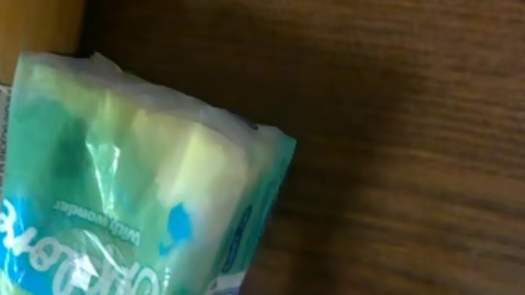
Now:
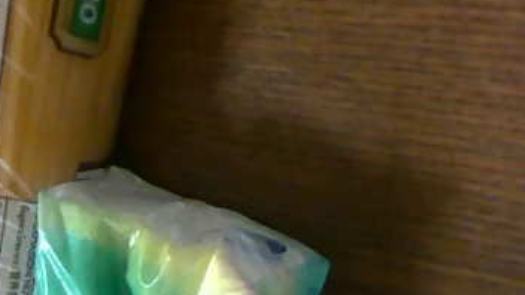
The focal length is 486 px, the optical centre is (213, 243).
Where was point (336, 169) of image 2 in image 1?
[287, 57]
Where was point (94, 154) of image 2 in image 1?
[63, 45]
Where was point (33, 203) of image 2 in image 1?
[5, 85]
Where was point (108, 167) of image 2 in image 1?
[75, 58]
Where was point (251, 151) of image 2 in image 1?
[209, 43]
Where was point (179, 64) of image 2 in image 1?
out of view
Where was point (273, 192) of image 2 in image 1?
[230, 83]
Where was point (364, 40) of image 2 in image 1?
out of view
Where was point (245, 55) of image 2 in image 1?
out of view
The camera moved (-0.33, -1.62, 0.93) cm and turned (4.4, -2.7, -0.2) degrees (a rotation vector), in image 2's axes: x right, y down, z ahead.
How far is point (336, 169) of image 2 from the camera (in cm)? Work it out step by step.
Same point in image 1: (287, 57)
Lens distortion: small
With the camera's turn undone = (287, 57) rotated by (-4.4, 2.7, 0.2) degrees = (309, 98)
Disparity in y = 98 − 169 = -71 px
Pixels from centre = 98 − 243 = -145 px
Depth = (focal length × move down − pixels from centre × move ahead) ÷ disparity = (486 × (-1.62) − (-145) × 0.93) ÷ (-71) = (-787.32 − (-134.85)) ÷ (-71) = -652.47 ÷ (-71) = 9.2 cm
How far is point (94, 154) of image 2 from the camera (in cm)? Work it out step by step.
Same point in image 1: (63, 45)
Lens distortion: small
With the camera's turn undone = (63, 45) rotated by (-4.4, 2.7, 0.2) degrees = (92, 89)
Disparity in y = 89 − 154 = -65 px
Pixels from centre = 89 − 243 = -154 px
Depth = (focal length × move down − pixels from centre × move ahead) ÷ disparity = (486 × (-1.62) − (-154) × 0.93) ÷ (-65) = (-787.32 − (-143.22)) ÷ (-65) = -644.1 ÷ (-65) = 9.9 cm
